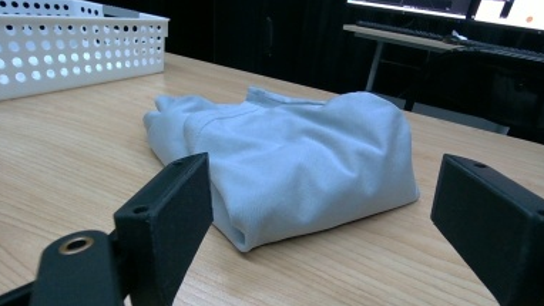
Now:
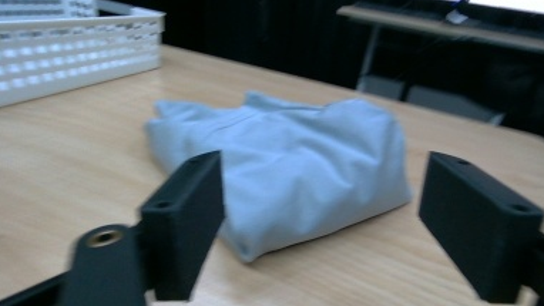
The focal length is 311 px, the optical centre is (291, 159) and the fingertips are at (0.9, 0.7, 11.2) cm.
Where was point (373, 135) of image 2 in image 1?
[379, 126]
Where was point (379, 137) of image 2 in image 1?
[385, 127]
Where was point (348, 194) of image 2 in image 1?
[352, 183]
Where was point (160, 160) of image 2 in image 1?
[157, 152]
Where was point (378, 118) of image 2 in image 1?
[383, 109]
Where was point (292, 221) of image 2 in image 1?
[293, 208]
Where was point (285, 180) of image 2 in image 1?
[286, 166]
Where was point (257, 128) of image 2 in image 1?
[258, 120]
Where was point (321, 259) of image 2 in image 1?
[323, 253]
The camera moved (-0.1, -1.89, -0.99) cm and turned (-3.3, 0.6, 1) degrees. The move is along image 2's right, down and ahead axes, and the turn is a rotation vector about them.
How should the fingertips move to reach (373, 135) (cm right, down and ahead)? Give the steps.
Match in image 1: (379, 126)
Lens distortion: small
Corrected for the turn = (379, 126) rotated by (3.3, -0.6, -1) degrees = (375, 106)
Disparity in y = 106 − 135 = -29 px
Pixels from centre = 106 − 159 = -53 px
Depth = (focal length × move down − pixels from centre × move ahead) ÷ disparity = (311 × (-1.89) − (-53) × (-0.99)) ÷ (-29) = (-587.79 − 52.47) ÷ (-29) = -640.26 ÷ (-29) = 22.1 cm
Right of the camera = (x − centre x) × depth ÷ focal length = (373 − 291) × 22.1 ÷ 311 = 5.8 cm
Down from the camera = (y − centre y) × depth ÷ focal length = (135 − 159) × 22.1 ÷ 311 = -1.7 cm
From the fingertips = (right, down, depth) − fingertips = (5.8, -1.7, 22.1) − (0.9, 0.7, 11.2) = (4.9, -2.4, 10.9) cm
If I closed now, would that point be between the fingertips? no
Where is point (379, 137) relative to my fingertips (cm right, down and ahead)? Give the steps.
Match in image 1: (385, 127)
Lens distortion: small
Corrected for the turn = (385, 127) rotated by (3.3, -0.6, -1) degrees = (381, 107)
Disparity in y = 107 − 137 = -30 px
Pixels from centre = 107 − 159 = -52 px
Depth = (focal length × move down − pixels from centre × move ahead) ÷ disparity = (311 × (-1.89) − (-52) × (-0.99)) ÷ (-30) = (-587.79 − 51.48) ÷ (-30) = -639.27 ÷ (-30) = 21.3 cm
Right of the camera = (x − centre x) × depth ÷ focal length = (379 − 291) × 21.3 ÷ 311 = 6.0 cm
Down from the camera = (y − centre y) × depth ÷ focal length = (137 − 159) × 21.3 ÷ 311 = -1.5 cm
From the fingertips = (right, down, depth) − fingertips = (6.0, -1.5, 21.3) − (0.9, 0.7, 11.2) = (5.1, -2.2, 10.1) cm
If I closed now, would that point be between the fingertips? no
